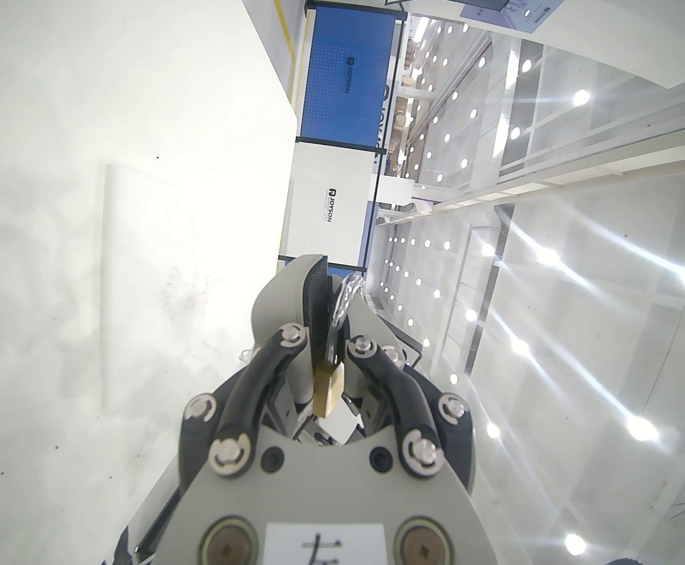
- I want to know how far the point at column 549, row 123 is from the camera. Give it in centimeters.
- Around 586.4 cm
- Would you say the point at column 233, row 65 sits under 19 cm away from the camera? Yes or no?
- No
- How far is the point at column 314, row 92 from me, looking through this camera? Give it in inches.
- Around 109.9 in
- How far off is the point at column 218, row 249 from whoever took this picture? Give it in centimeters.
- Around 35.6 cm
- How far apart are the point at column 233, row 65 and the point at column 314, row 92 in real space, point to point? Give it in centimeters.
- Around 311.1 cm
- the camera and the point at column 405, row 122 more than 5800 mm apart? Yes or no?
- Yes
